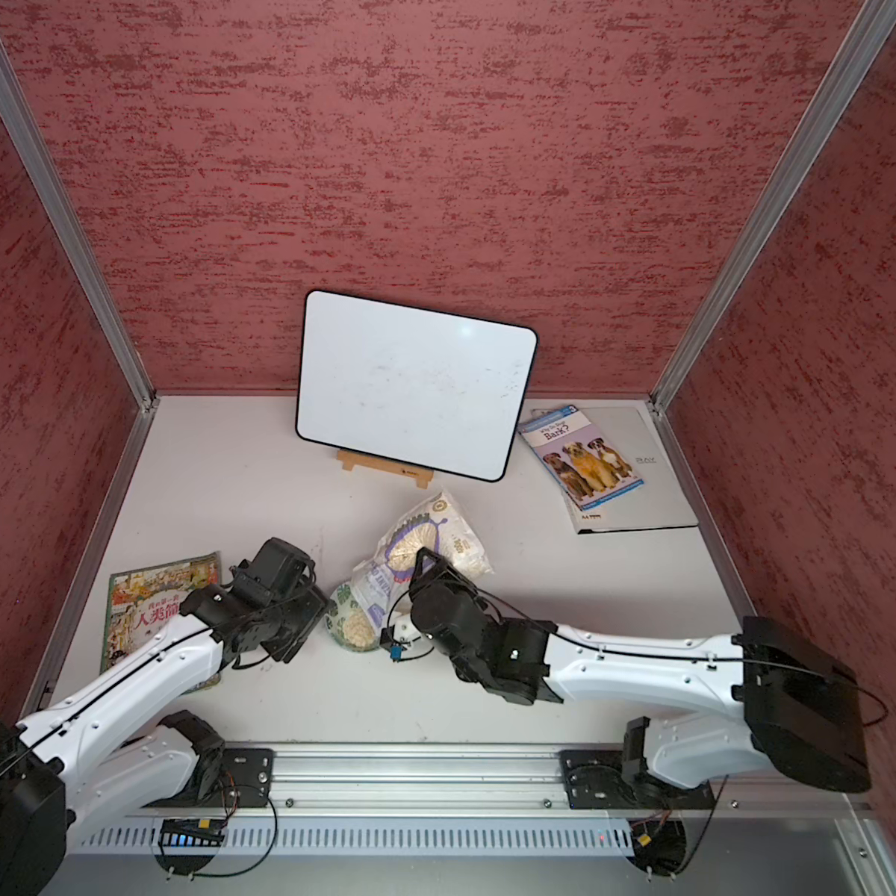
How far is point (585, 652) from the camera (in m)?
0.541
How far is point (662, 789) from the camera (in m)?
0.644
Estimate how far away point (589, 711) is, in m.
0.825
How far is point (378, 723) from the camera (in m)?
0.806
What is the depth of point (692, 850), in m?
0.703
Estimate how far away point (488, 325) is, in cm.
91.6
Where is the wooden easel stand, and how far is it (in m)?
(422, 476), 1.057 m
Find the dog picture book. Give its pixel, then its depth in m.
(593, 473), 1.075 m
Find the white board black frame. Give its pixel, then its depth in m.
(444, 392), 0.983 m
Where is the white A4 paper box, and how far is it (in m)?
(661, 496), 1.078 m
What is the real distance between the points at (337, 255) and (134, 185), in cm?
35.6
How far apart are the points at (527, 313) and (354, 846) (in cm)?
94.8
